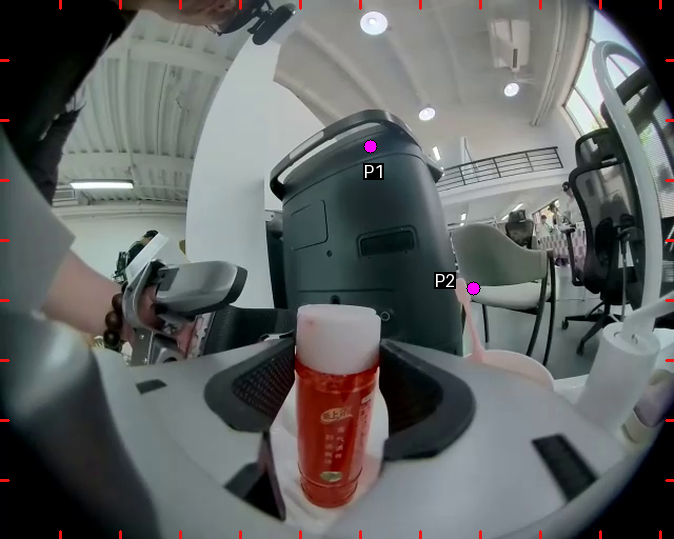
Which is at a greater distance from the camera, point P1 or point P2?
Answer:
Point P2.
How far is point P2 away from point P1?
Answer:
858 mm.
